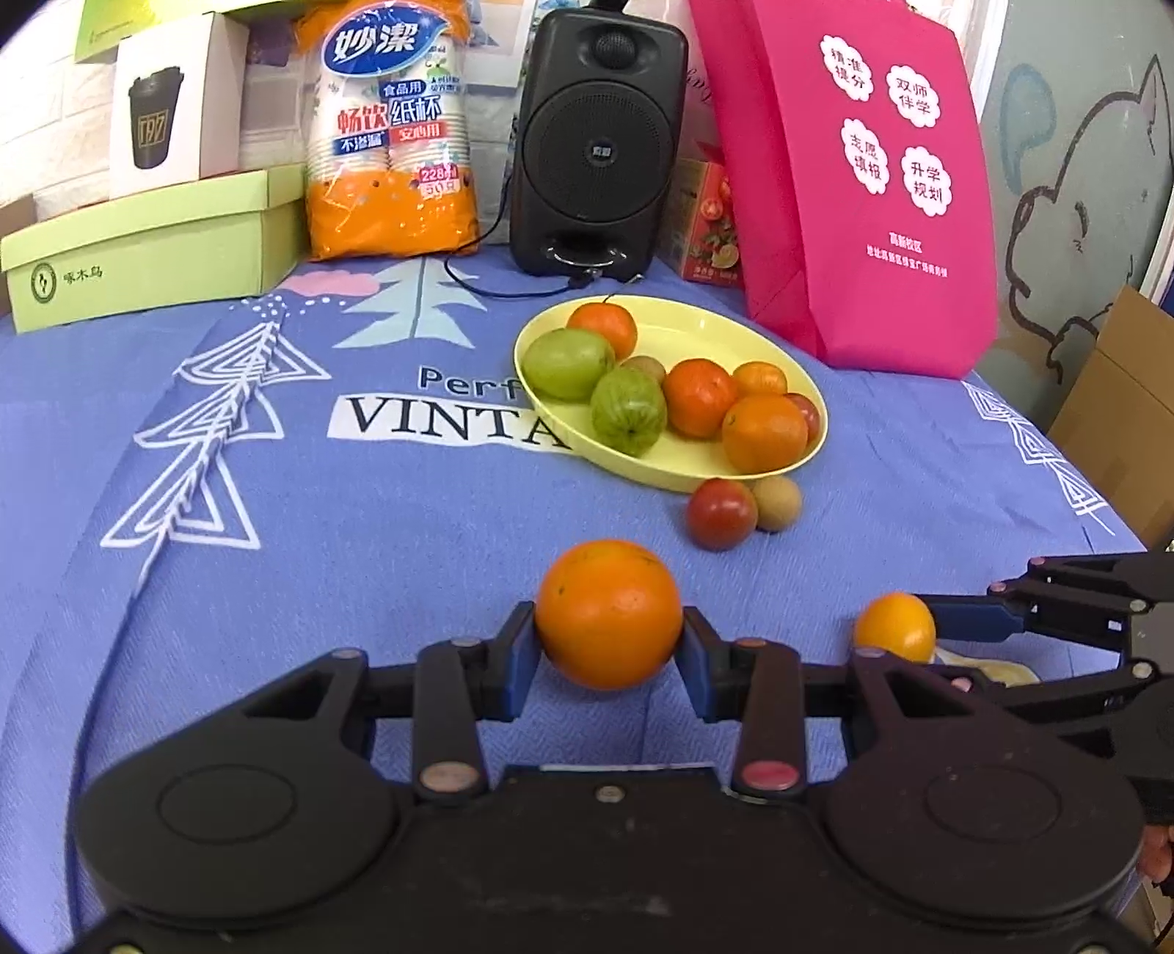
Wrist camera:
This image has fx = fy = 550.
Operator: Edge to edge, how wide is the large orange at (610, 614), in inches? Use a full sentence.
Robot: The large orange at (610, 614) has a width of 1.4 in.
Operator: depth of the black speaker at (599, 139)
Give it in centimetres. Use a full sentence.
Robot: Measured from the camera, the black speaker at (599, 139) is 35.8 cm away.
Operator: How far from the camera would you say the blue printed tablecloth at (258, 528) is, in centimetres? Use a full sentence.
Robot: The blue printed tablecloth at (258, 528) lies at roughly 18.2 cm from the camera.
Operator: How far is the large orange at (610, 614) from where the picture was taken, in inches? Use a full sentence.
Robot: The large orange at (610, 614) is at a depth of 5.0 in.
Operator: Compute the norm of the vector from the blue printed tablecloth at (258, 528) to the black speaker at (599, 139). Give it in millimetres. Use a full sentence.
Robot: The blue printed tablecloth at (258, 528) and the black speaker at (599, 139) are 355 mm apart.
